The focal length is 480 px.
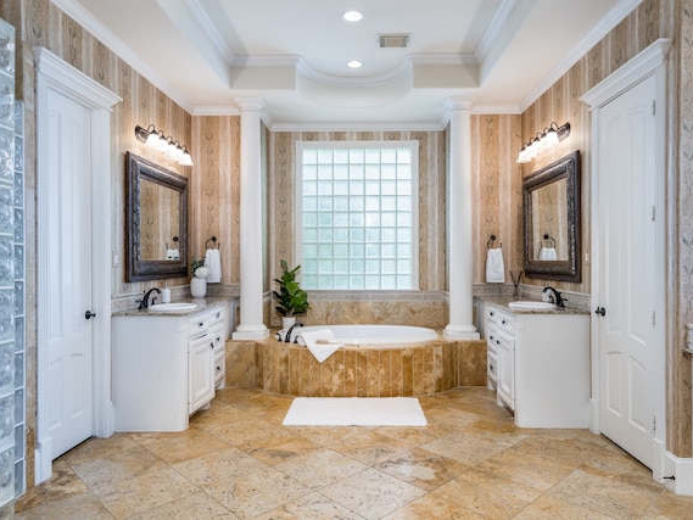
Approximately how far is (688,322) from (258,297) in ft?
11.2

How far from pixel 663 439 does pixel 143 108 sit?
13.8ft

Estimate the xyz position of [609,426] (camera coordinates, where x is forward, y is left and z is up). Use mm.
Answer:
(3142, -1751, -1110)

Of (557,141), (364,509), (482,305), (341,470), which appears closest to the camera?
(364,509)

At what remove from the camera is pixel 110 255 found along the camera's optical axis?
336cm

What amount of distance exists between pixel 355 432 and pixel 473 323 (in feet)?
6.75

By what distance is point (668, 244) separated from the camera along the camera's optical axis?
8.06ft

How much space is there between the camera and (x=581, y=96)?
132 inches

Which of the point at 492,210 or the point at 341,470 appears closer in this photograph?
the point at 341,470

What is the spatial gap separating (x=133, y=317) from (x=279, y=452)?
1406 millimetres

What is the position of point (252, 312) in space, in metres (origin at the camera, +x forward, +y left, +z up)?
(4.61, 0.90, -0.50)

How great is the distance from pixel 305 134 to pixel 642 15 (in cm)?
354

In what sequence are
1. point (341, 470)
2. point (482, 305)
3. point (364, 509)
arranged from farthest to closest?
point (482, 305), point (341, 470), point (364, 509)

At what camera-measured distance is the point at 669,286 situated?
8.01ft

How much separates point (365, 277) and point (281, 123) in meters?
1.99

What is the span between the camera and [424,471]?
2705mm

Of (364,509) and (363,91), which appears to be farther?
(363,91)

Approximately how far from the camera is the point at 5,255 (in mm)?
2296

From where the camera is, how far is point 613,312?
10.1 feet

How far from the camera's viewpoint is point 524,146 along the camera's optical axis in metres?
4.62

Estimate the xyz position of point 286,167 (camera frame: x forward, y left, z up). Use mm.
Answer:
(5495, 683, 1062)

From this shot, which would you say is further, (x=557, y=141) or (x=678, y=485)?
(x=557, y=141)

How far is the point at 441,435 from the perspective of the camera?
326 cm
